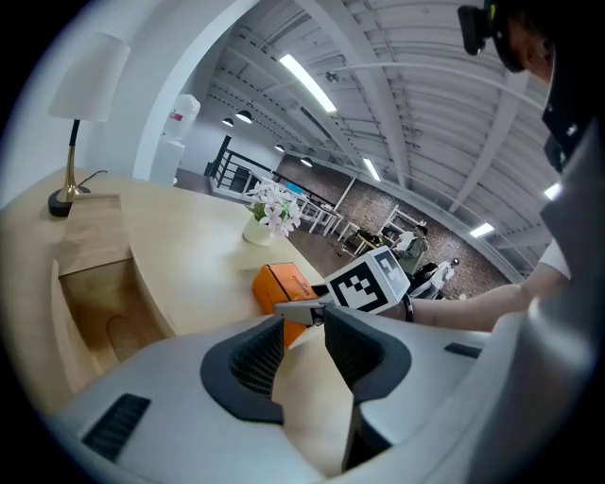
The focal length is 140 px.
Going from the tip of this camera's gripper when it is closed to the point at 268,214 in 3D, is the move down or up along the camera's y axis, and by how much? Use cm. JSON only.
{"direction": "up", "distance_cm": 13.1}

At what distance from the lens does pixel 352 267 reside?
153 mm

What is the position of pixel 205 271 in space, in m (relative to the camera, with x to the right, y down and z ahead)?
(-0.205, 0.065, 0.259)

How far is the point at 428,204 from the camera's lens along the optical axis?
11.455ft

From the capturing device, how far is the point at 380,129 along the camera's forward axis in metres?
2.347

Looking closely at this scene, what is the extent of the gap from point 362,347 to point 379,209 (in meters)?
4.932

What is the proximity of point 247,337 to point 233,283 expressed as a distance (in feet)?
0.796

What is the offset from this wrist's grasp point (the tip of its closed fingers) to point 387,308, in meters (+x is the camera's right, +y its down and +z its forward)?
(0.077, 0.016, 0.016)

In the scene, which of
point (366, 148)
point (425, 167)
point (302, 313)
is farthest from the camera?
point (366, 148)

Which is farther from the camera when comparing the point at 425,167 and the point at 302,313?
the point at 425,167

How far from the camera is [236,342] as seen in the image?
0.061 metres

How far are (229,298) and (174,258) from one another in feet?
0.474

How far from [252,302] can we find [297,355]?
132mm

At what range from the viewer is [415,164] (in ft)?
8.904

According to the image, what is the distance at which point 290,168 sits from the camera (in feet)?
17.579

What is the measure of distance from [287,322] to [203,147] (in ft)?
18.572

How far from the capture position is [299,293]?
25.5 cm

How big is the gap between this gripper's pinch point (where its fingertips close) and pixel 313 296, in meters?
0.164

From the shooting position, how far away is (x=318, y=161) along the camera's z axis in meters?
5.009

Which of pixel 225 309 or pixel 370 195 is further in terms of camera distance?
pixel 370 195

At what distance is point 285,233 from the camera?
1.447 feet

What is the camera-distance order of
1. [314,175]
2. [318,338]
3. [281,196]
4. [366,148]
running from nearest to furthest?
[318,338]
[281,196]
[366,148]
[314,175]

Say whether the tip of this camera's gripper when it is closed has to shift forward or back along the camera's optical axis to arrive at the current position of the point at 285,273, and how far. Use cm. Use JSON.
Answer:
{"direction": "forward", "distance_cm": 17.2}

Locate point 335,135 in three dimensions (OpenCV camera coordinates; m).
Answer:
(0.816, -2.772, 3.215)

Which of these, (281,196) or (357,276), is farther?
(281,196)

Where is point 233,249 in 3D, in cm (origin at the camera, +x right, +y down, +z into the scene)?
(-19.9, 2.4, 37.5)

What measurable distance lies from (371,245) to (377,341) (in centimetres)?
269.6
